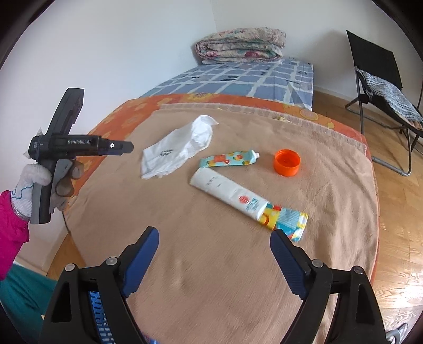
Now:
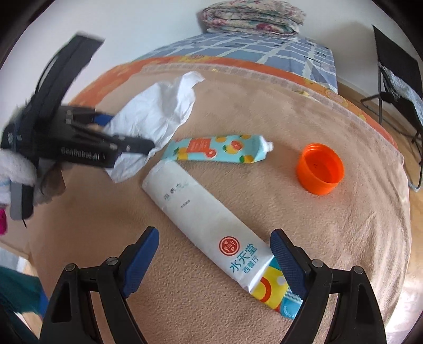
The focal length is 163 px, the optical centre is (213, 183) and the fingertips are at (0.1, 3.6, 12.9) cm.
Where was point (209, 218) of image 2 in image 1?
[232, 190]
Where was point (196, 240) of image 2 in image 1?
[227, 200]
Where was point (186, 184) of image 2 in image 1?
[217, 176]
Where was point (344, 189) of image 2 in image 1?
[305, 171]
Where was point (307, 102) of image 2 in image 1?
[282, 124]
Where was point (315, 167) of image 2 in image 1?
[284, 162]
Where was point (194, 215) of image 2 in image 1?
[224, 189]
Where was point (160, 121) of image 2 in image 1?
[193, 146]
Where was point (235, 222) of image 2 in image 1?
[245, 190]
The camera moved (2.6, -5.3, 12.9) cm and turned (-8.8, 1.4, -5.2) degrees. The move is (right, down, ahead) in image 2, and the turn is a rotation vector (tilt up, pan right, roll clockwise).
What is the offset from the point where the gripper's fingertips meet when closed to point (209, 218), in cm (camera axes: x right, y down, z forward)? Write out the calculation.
Same point in image 1: (232, 190)
Lens distortion: small
Without the rotation = (232, 190) rotated by (8.8, -1.4, 5.2) degrees = (228, 166)
Disparity in y = 166 - 218 = -52 px
Pixels from centre = 166 - 183 = -17 px
Depth = (focal length × move down - pixels from centre × move ahead) / disparity = (163 × (-5.3) - (-17) × 12.9) / (-52) = (-863.9 - (-219.3)) / (-52) = -644.6 / (-52) = 12.4 cm
Right of the camera = (x - centre x) × depth / focal length = (209 - 213) × 12.4 / 163 = -0.3 cm
Down from the camera = (y - centre y) × depth / focal length = (218 - 183) × 12.4 / 163 = 2.7 cm
Offset = (right, down, depth) - fingertips = (-0.3, 2.7, 12.4) - (0.1, 3.6, 12.9) = (-0.4, -0.9, -0.5) cm
Between the fingers? maybe
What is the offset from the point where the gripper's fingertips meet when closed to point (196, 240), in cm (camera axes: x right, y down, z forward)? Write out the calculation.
Same point in image 1: (227, 200)
Lens distortion: small
Without the rotation = (227, 200) rotated by (8.8, -1.4, 5.2) degrees = (222, 176)
Disparity in y = 176 - 240 = -64 px
Pixels from centre = 176 - 183 = -7 px
Depth = (focal length × move down - pixels from centre × move ahead) / disparity = (163 × (-5.3) - (-7) × 12.9) / (-64) = (-863.9 - (-90.3)) / (-64) = -773.6 / (-64) = 12.1 cm
Right of the camera ≈ -1.3 cm
Down from the camera ≈ 4.4 cm
Offset = (right, down, depth) - fingertips = (-1.3, 4.4, 12.1) - (0.1, 3.6, 12.9) = (-1.4, 0.8, -0.8) cm
Between the fingers? yes
